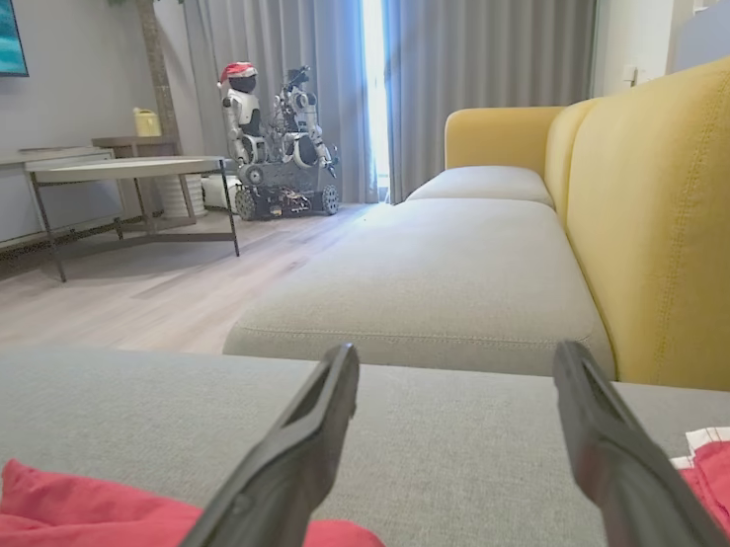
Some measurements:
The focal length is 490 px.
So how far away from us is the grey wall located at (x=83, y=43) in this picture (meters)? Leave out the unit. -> 3.149
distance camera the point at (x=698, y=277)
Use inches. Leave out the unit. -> 18.5
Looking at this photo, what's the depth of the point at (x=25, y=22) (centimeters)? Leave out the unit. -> 282.1
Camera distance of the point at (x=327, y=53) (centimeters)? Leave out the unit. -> 380.4
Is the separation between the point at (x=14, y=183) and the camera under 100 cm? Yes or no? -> No
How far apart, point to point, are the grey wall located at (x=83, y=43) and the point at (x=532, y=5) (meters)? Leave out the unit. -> 2.772
